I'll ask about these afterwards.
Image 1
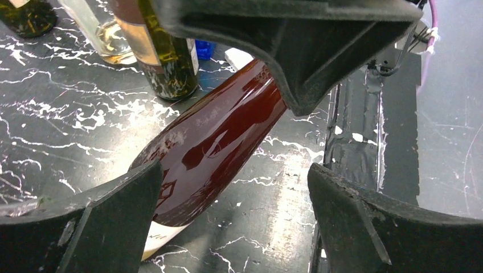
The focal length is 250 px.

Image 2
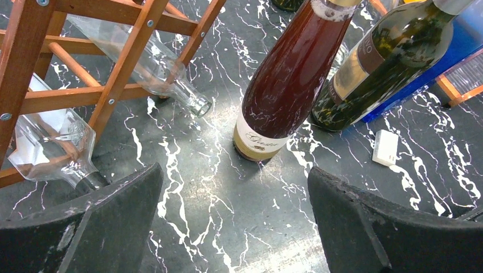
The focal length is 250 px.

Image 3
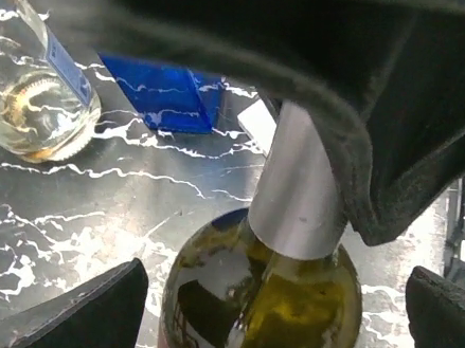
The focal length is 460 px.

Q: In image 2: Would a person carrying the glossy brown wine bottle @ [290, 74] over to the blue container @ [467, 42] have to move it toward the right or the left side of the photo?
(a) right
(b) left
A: a
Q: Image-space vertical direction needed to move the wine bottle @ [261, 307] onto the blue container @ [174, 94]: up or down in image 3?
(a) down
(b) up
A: b
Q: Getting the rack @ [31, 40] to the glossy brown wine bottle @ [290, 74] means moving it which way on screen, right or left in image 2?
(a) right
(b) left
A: a
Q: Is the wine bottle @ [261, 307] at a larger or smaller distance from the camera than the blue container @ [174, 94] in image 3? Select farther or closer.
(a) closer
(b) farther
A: a
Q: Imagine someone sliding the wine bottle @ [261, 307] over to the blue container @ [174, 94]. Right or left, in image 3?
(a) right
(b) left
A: b
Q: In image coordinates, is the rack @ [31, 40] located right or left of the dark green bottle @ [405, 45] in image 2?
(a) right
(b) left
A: b
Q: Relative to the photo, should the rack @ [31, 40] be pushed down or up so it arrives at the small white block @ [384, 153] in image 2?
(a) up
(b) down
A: b
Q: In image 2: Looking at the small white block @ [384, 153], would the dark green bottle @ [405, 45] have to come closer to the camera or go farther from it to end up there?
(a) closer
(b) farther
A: b
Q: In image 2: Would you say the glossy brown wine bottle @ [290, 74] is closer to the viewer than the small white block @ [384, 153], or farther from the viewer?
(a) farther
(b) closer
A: b
